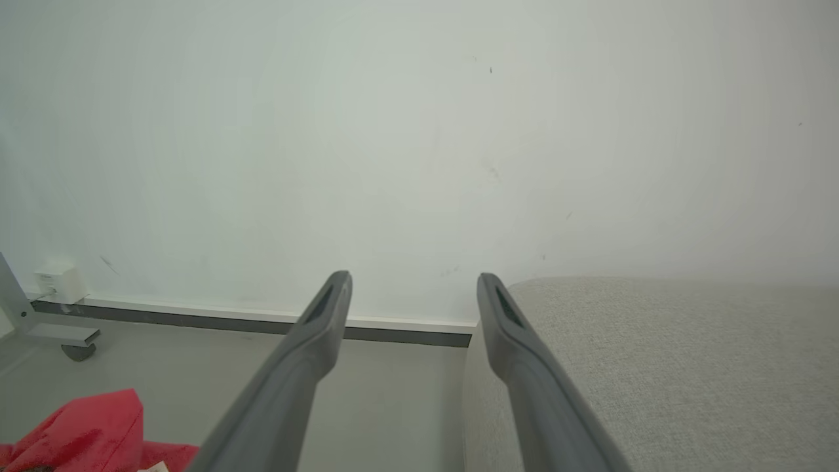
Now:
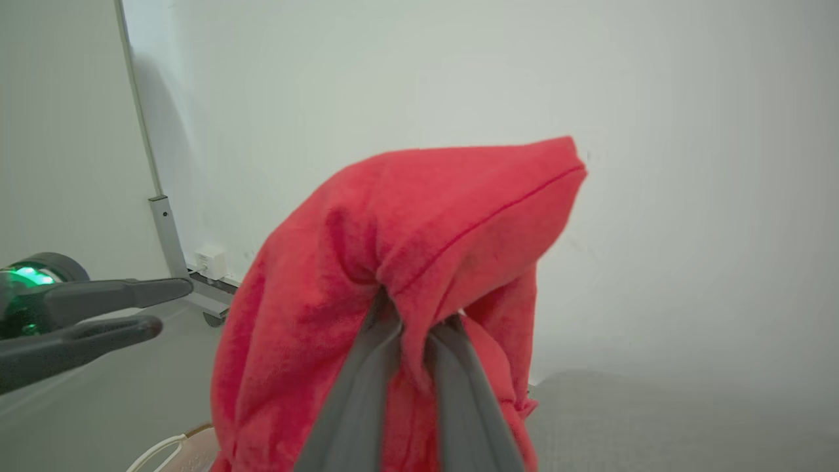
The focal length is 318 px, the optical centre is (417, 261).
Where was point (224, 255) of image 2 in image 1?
[77, 269]
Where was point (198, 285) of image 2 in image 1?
[49, 318]
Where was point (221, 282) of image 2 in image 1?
[81, 305]
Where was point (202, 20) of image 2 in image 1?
out of view
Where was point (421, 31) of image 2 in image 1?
out of view
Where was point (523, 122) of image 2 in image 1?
[413, 40]
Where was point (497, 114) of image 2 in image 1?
[384, 34]
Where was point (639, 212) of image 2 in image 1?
[537, 122]
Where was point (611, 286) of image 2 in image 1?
[524, 203]
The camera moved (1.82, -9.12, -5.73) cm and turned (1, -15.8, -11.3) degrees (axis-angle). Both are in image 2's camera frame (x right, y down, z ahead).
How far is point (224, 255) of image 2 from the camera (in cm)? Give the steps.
In image 1: (77, 269)
Lens distortion: too large to triangulate
Depth by eye: about 104.2 cm
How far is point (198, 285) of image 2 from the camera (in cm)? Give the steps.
In image 1: (49, 318)
Lens distortion: too large to triangulate
Depth by eye: about 105.3 cm
